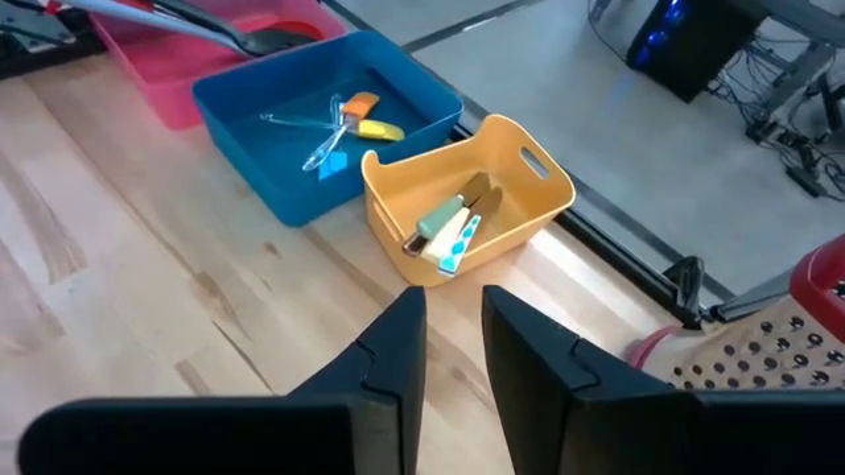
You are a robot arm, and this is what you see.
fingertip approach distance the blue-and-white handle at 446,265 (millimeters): 212
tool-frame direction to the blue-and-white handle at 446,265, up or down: down
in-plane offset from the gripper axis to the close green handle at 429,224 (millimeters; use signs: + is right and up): [-3, -64]
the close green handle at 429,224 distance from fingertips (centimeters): 25
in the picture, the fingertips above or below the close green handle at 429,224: below
